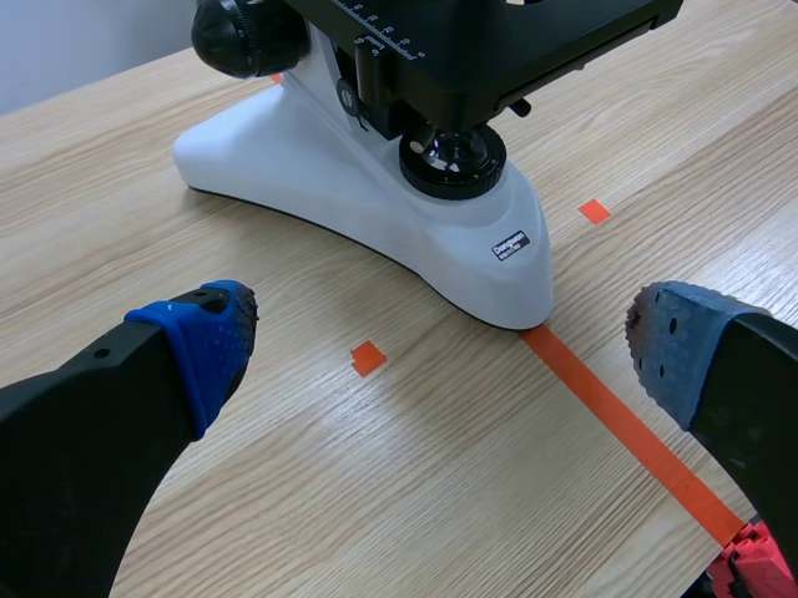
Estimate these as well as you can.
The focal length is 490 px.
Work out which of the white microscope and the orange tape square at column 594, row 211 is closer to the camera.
white microscope
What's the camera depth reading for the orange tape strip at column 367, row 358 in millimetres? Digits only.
314
